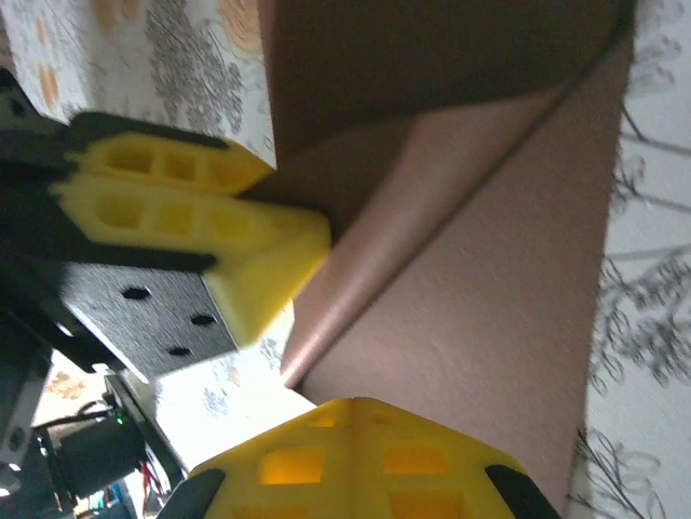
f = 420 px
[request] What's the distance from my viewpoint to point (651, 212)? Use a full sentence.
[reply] From where the picture was taken, point (651, 212) is about 6.5 cm away.
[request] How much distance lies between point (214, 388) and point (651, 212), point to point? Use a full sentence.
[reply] The vector from point (214, 388) to point (651, 212) has a length of 22.6 cm.
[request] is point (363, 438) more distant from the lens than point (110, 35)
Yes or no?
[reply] no
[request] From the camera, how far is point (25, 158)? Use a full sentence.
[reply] In this image, the depth of point (25, 158) is roughly 9.4 cm.
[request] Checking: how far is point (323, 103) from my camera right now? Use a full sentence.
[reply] Point (323, 103) has a depth from the camera of 11.4 cm.
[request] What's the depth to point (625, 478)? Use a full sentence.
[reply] Along the camera's viewing axis, point (625, 478) is 7.8 cm out.
